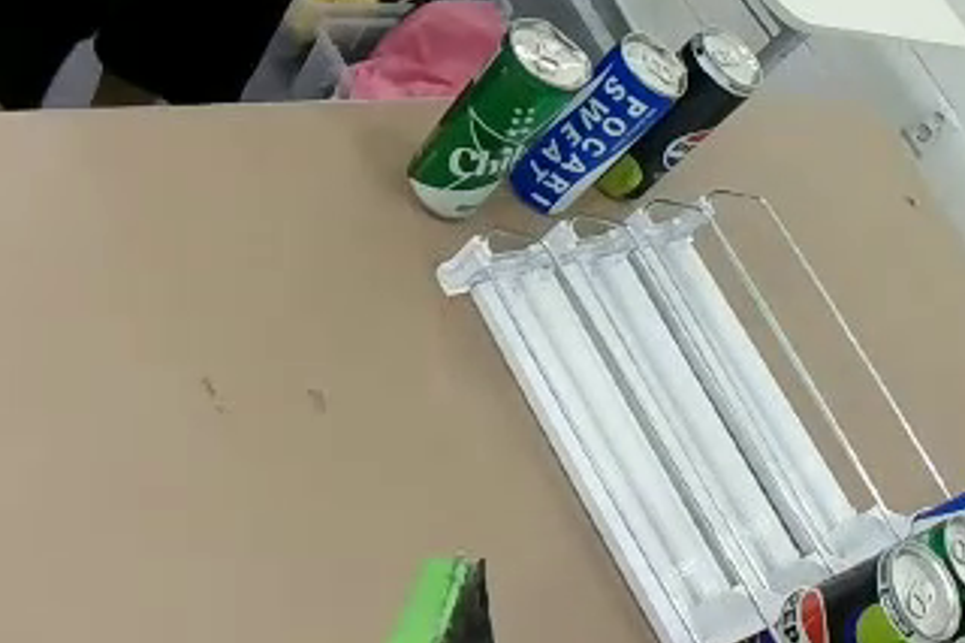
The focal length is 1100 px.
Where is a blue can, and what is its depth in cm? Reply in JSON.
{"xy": [637, 83], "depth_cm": 65.1}
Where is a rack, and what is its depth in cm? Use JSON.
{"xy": [719, 505], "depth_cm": 65.3}
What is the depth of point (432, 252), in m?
0.644
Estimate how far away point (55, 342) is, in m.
0.458
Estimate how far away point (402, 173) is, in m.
0.665
